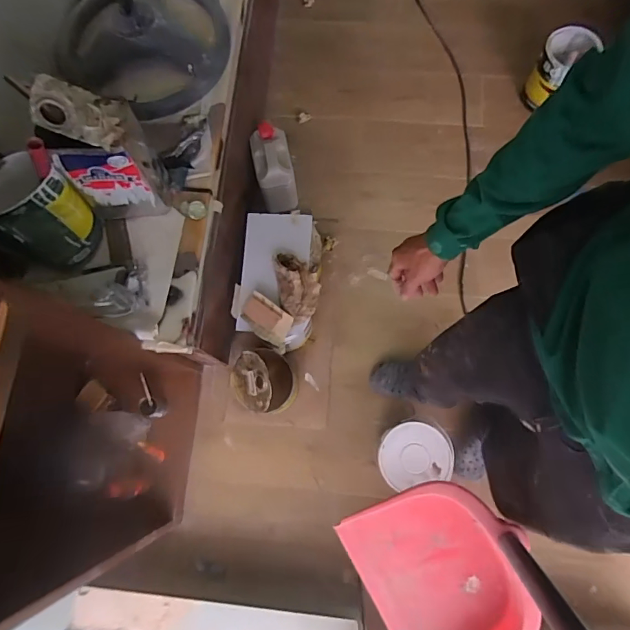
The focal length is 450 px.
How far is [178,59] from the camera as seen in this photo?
108.7cm

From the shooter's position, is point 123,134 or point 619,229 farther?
point 123,134

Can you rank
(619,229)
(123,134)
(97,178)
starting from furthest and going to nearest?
(97,178)
(123,134)
(619,229)

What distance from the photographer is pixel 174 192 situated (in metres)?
1.00

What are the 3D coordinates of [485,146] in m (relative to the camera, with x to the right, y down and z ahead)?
(0.581, -0.575, 1.521)

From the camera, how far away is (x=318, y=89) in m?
1.57

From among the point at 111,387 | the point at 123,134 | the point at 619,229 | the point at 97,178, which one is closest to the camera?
the point at 619,229

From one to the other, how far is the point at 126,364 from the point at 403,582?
3.053 feet

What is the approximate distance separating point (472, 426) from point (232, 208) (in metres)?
0.89

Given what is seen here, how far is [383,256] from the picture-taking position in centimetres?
145.4

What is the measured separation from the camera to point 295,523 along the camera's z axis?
125.3cm

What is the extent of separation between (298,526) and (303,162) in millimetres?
1154

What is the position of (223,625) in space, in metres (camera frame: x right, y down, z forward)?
(-0.219, 0.744, 1.074)

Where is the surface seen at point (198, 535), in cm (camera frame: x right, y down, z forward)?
(-32.7, 61.7, 125.6)

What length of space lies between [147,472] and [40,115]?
0.92 meters

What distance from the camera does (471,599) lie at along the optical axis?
72.1 centimetres

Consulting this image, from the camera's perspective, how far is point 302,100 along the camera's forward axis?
1.57 metres

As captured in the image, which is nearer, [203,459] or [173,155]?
[173,155]

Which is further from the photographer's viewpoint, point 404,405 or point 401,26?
point 401,26

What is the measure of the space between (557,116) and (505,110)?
1.34 meters

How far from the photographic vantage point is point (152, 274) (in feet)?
3.28

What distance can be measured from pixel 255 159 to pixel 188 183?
0.36m

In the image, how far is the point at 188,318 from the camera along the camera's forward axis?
952 millimetres
